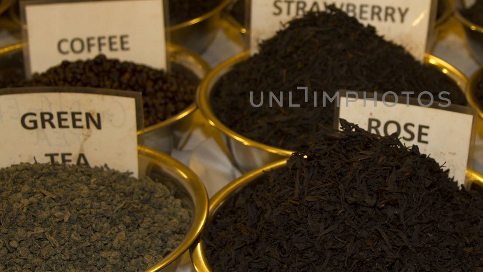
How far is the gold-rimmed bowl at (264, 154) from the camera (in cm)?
85.6
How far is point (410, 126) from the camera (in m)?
0.805
